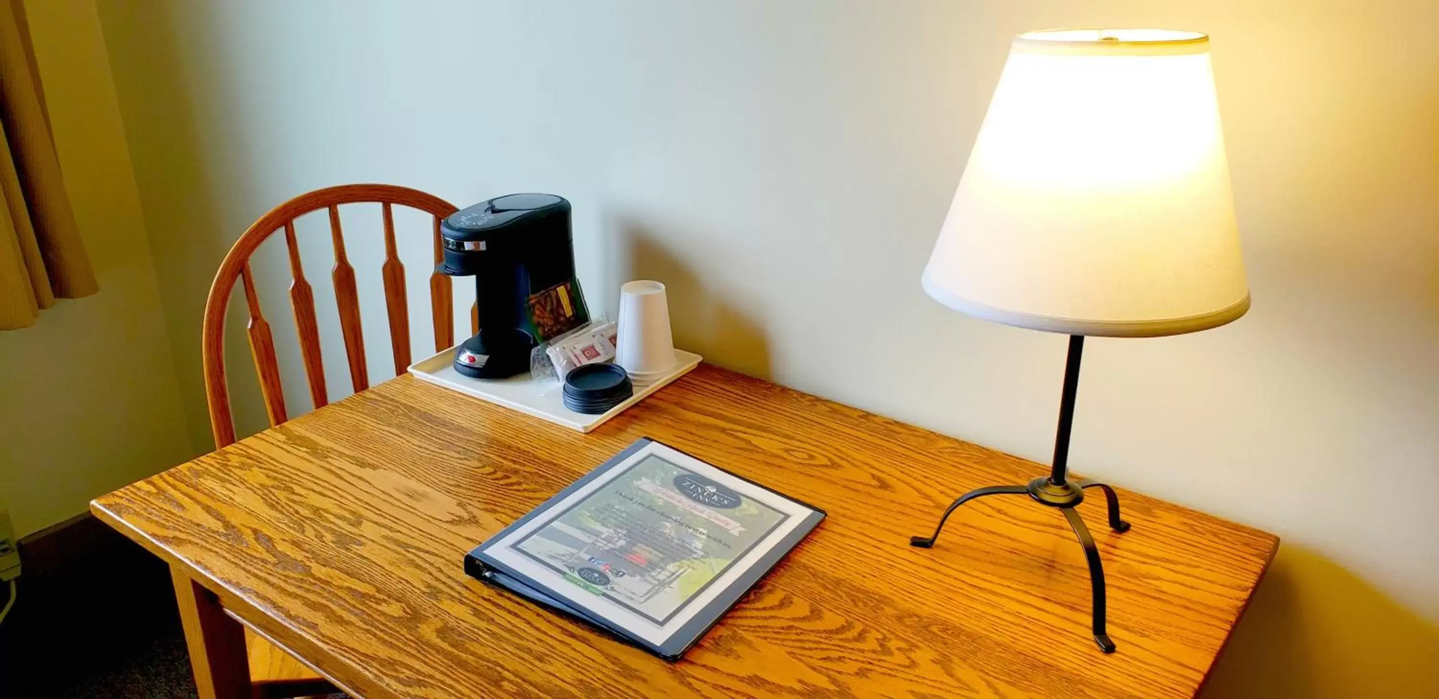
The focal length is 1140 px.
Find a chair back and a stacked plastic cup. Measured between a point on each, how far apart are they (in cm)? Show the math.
Chair back: pixel (308, 299), depth ≈ 159.4 cm
Stacked plastic cup: pixel (645, 332), depth ≈ 148.9 cm
Difference across the image ≈ 48.2 cm
Depth difference = 159.4 - 148.9 = 10.5 cm
Distance = √(difference across the image² + depth difference²) = √(48.2² + 10.5²) = 49.3 cm
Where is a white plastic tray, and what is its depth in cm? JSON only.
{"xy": [537, 391], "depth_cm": 148.2}
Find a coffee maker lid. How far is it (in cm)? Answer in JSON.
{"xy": [500, 213], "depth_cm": 149.7}
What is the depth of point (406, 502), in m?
1.24
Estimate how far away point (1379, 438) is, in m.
1.15
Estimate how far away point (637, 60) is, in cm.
148.2
